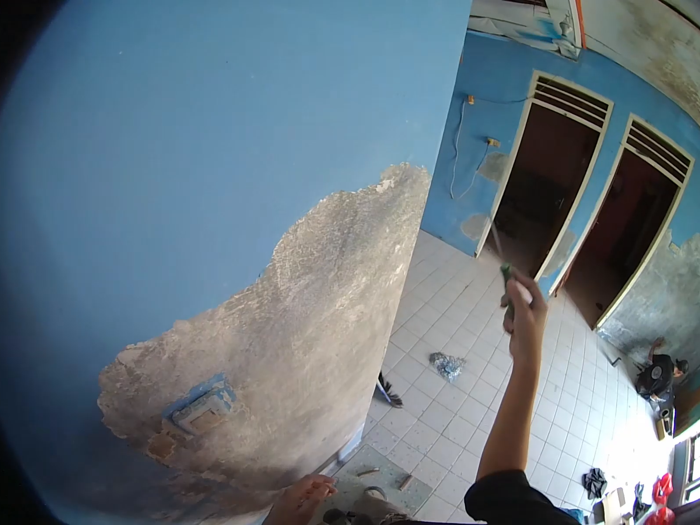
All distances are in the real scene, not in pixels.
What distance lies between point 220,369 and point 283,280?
0.148 metres

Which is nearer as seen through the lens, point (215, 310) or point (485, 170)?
point (215, 310)

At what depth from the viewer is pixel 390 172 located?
37.5cm

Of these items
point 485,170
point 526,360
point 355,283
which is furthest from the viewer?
point 485,170

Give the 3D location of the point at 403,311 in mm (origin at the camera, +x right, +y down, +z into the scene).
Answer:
(488, 449, 2435)

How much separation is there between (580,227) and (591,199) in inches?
13.32

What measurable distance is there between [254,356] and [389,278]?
1.033ft

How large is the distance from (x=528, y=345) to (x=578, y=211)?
9.216 feet

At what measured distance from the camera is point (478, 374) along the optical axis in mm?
1868

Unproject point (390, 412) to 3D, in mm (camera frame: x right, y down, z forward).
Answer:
(250, 1040, 1652)

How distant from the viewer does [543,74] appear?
5.552 ft

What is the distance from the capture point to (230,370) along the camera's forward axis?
32.2 centimetres

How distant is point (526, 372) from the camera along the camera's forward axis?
0.286 m

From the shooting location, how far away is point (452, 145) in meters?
2.787

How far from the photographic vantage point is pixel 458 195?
9.473ft

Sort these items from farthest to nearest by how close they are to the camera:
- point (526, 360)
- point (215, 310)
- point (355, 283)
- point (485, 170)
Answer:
1. point (485, 170)
2. point (355, 283)
3. point (526, 360)
4. point (215, 310)

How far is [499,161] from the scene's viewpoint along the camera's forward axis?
2537 mm

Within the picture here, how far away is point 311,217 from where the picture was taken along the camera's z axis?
31.1 cm

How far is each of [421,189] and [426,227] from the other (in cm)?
307.5

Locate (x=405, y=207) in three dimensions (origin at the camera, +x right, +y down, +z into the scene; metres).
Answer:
(0.096, -0.096, 0.457)

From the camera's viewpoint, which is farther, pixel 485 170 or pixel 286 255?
pixel 485 170

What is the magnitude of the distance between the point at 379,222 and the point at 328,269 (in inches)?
4.37

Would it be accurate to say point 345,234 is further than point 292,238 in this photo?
Yes
